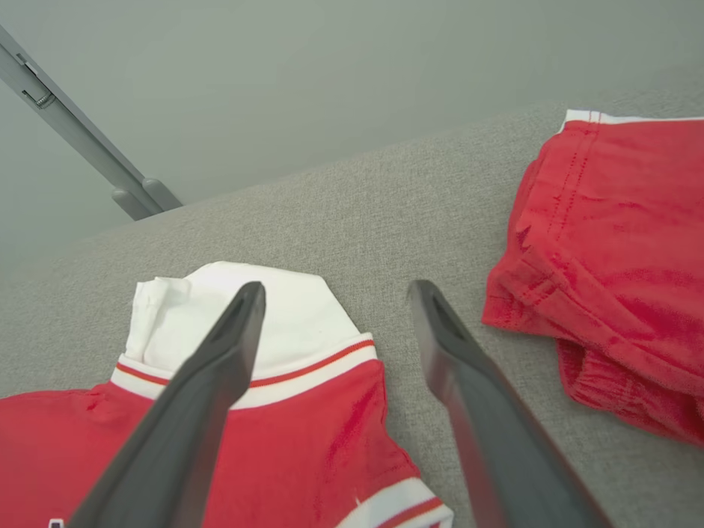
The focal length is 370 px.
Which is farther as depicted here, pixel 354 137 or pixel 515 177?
pixel 354 137

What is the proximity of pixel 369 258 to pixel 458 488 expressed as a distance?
12.4 cm

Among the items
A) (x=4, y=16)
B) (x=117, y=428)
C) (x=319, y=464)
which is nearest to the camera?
(x=319, y=464)

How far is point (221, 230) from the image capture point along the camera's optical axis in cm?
29.1

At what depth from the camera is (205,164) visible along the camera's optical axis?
0.612 meters

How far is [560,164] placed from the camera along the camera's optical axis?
0.170 meters

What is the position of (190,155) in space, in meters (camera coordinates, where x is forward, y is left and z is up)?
(0.597, 0.271, 0.181)

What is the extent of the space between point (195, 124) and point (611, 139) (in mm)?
548

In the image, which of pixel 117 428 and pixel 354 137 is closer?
pixel 117 428

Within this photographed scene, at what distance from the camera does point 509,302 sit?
167 millimetres

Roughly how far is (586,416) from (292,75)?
499mm

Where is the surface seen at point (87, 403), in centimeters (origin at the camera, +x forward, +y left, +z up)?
(22.4, 17.2, -9.1)

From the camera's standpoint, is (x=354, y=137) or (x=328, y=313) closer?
(x=328, y=313)

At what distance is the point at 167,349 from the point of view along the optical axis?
0.220m

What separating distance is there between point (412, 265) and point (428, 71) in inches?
15.01

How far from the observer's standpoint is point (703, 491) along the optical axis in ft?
0.438

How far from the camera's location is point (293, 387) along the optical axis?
0.190 meters

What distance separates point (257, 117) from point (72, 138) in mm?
315

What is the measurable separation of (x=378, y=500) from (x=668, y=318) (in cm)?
12.2

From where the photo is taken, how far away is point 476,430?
0.224ft

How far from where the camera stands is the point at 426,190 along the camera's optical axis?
248mm

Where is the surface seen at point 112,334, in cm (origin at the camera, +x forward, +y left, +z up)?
(25.8, 17.7, -5.2)

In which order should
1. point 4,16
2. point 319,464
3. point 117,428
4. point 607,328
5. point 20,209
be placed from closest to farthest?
1. point 607,328
2. point 319,464
3. point 117,428
4. point 4,16
5. point 20,209
